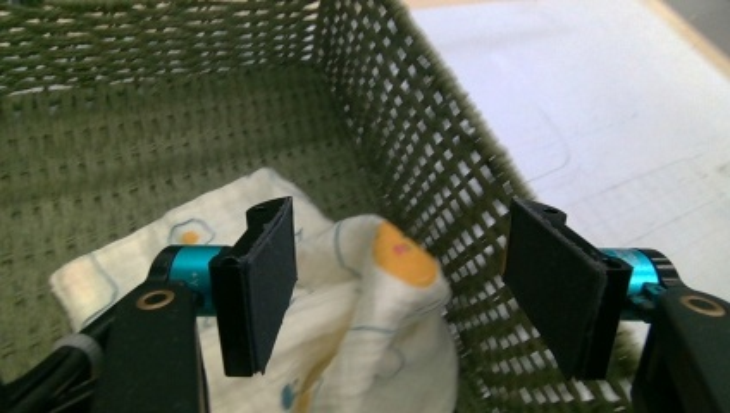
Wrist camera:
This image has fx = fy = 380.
What is the depth value of the cloth at (362, 327)?
about 19.0 centimeters
What is the depth value of point (231, 302)?
about 7.1 centimeters
What is the depth value of point (136, 121)?
about 25.7 centimeters
What is the depth value of point (135, 252)?
about 21.1 centimeters
What is the depth value of point (729, 148)?
about 41.0 centimeters
